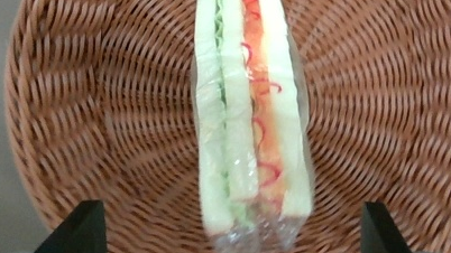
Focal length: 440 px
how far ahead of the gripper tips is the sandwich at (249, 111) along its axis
4.4 centimetres
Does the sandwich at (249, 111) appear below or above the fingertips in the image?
above
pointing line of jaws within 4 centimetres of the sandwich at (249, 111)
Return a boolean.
true
